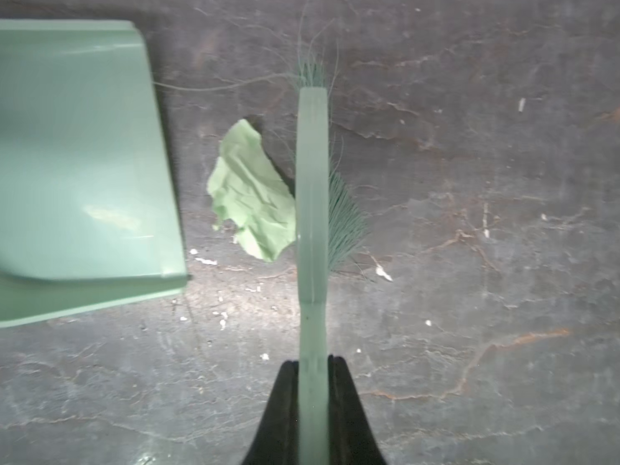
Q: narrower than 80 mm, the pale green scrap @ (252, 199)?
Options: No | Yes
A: Yes
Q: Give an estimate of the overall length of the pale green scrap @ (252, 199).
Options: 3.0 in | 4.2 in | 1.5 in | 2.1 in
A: 3.0 in
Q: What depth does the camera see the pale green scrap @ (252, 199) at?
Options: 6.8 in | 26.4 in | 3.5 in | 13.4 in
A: 6.8 in
